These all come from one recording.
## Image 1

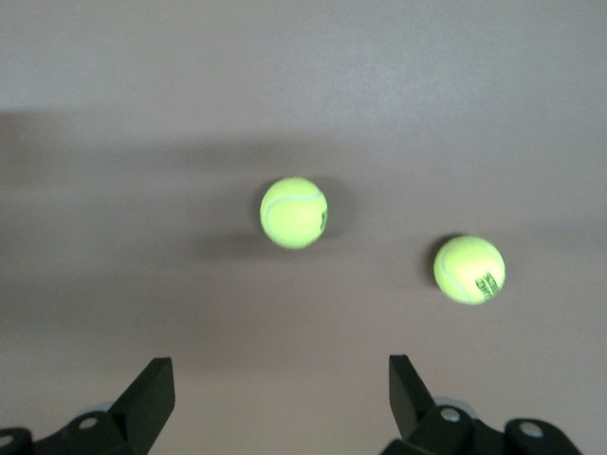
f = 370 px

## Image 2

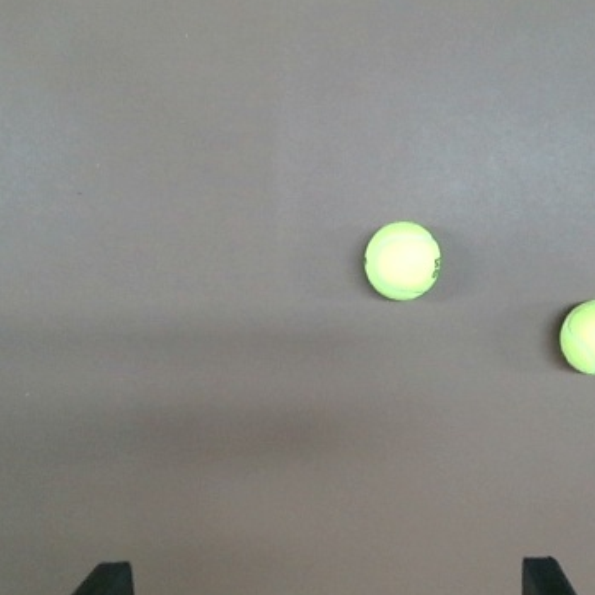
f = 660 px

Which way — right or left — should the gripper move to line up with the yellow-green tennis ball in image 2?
right
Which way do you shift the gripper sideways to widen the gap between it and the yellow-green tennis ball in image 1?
left
